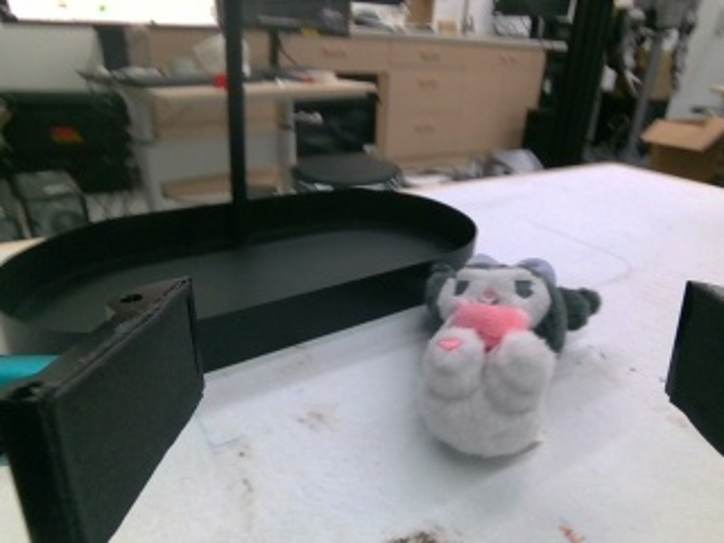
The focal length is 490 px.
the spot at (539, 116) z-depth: 315 cm
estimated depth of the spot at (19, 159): 237 cm
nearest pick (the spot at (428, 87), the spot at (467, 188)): the spot at (467, 188)
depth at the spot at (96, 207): 239 cm
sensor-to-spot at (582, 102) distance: 143 cm
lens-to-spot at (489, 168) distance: 255 cm
